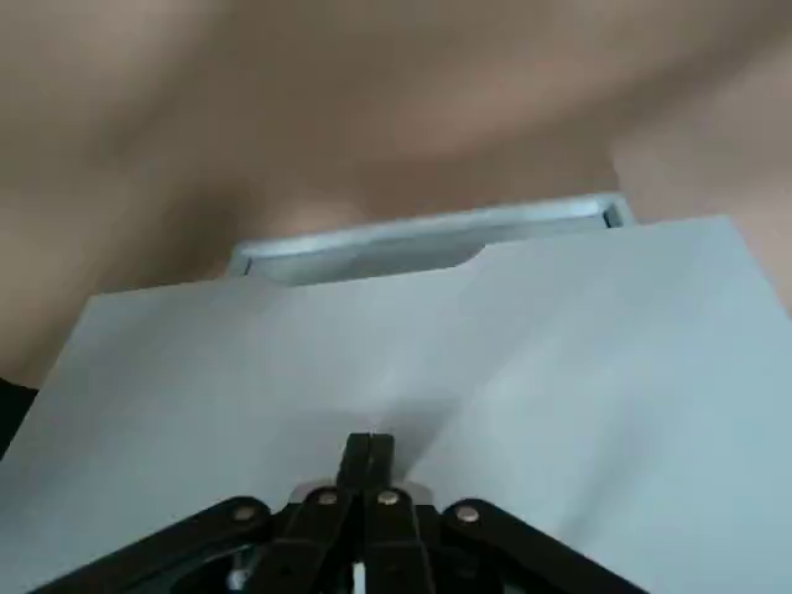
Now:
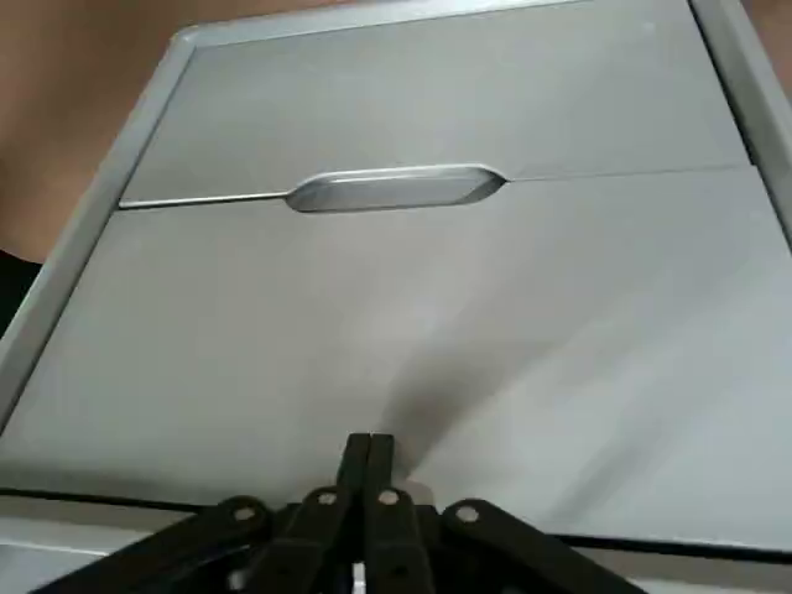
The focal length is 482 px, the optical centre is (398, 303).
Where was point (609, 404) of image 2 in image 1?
hidden
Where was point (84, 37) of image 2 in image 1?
[161, 251]
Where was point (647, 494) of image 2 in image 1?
out of view
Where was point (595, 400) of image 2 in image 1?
hidden
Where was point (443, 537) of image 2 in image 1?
on the gripper
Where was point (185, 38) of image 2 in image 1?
[241, 252]
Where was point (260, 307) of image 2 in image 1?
hidden
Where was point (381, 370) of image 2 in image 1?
hidden
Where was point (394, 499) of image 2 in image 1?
on the gripper
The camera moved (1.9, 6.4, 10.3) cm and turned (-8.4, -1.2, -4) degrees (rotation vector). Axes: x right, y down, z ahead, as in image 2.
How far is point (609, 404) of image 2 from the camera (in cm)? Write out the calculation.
Same point in image 1: hidden, so can't triangulate
Depth by eye ≈ 15.6 cm
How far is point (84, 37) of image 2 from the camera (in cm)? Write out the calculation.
Same point in image 1: (161, 251)
Lens distortion: small
Corrected for the turn = (161, 251) rotated by (8.4, 1.2, 4) degrees = (173, 162)
Shift in y = 162 - 37 = 125 px
Pixels from centre = 162 - 303 = -141 px
Depth = (focal length * move down - pixels from centre * move ahead) / shift = (482 * 6.4 - (-141) * 10.3) / 125 = (3084.8 - (-1452.3)) / 125 = 4537.1 / 125 = 36.3 cm
